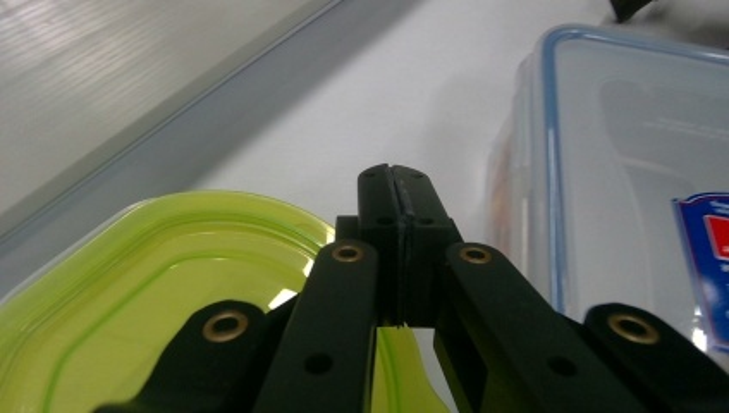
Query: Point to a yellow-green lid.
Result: x=147, y=284
